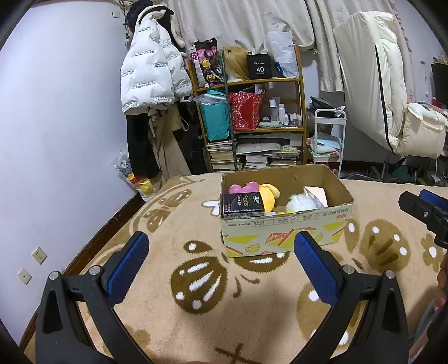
Question: Is the wooden shelf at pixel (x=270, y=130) or the yellow plush at pixel (x=271, y=196) the nearer one?
Answer: Comparing the wooden shelf with the yellow plush at pixel (x=271, y=196), the nearer to the camera is the yellow plush.

Question: Is the white fluffy toy or the white cart the nearer one?
Answer: Comparing the white fluffy toy with the white cart, the nearer to the camera is the white fluffy toy.

Question: Is the beige patterned blanket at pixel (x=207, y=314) or the pink plush at pixel (x=252, y=187) the nearer one?
Answer: Comparing the beige patterned blanket with the pink plush at pixel (x=252, y=187), the nearer to the camera is the beige patterned blanket.

Question: Is the cardboard box or the white jacket the nearer one?
Answer: Comparing the cardboard box with the white jacket, the nearer to the camera is the cardboard box.

Question: Sanity check: how long is the black tissue pack really? No need to be exact.
Answer: The real-world length of the black tissue pack comes to approximately 3in.

